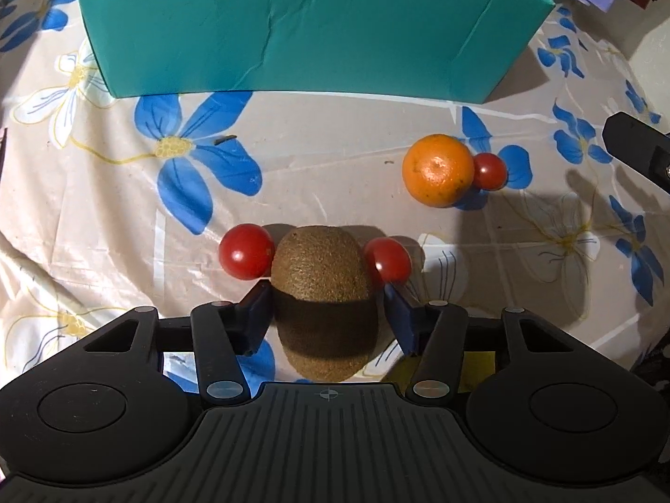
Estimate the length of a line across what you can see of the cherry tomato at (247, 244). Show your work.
Real size ≈ 2.6 cm
Edge pixels: (239, 278), (253, 224)
Apparent size = √((253 − 239)² + (278 − 224)²) = 56 px
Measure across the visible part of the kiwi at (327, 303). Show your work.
Real size ≈ 3.9 cm
Edge pixels: (274, 308), (375, 299)
Apparent size = √((375 − 274)² + (308 − 299)²) = 101 px
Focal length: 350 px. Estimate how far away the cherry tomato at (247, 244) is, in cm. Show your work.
Depth = focal length × real size / apparent size = 350 × 2.6 / 56 = 16.2 cm
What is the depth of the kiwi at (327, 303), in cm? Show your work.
Depth = focal length × real size / apparent size = 350 × 3.9 / 101 = 13.5 cm
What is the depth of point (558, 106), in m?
0.293
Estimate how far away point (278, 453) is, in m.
0.046
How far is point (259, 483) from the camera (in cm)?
3.9
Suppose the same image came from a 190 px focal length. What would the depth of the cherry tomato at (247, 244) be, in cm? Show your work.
Depth = focal length × real size / apparent size = 190 × 2.6 / 56 = 8.8 cm
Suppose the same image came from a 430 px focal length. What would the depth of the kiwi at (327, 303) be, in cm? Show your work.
Depth = focal length × real size / apparent size = 430 × 3.9 / 101 = 16.6 cm
